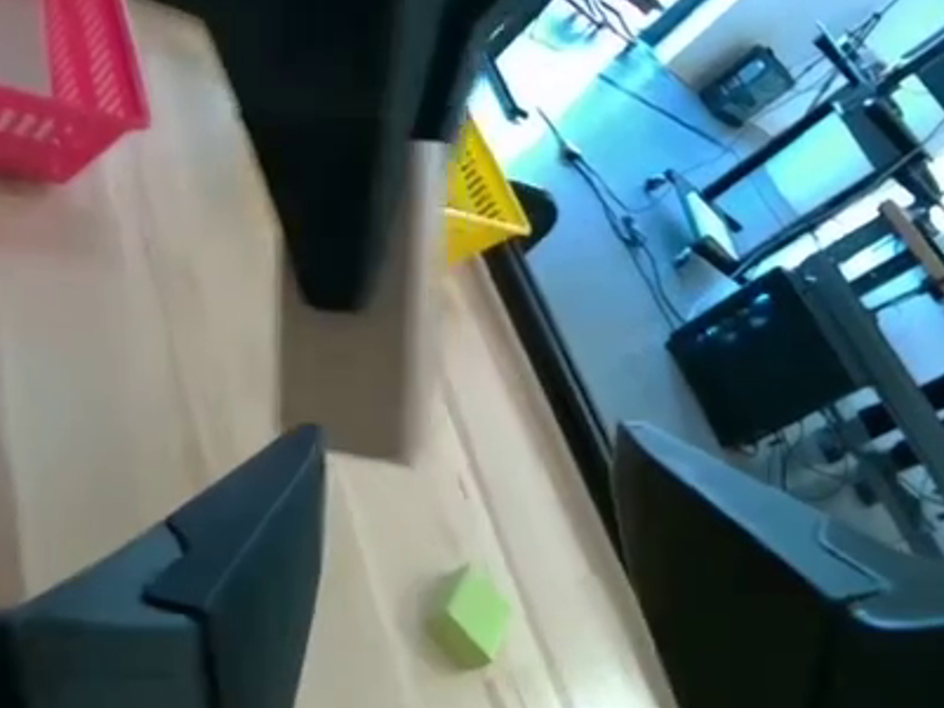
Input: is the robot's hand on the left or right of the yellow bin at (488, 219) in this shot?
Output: left
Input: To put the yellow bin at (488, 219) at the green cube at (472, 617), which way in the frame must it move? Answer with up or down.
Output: down
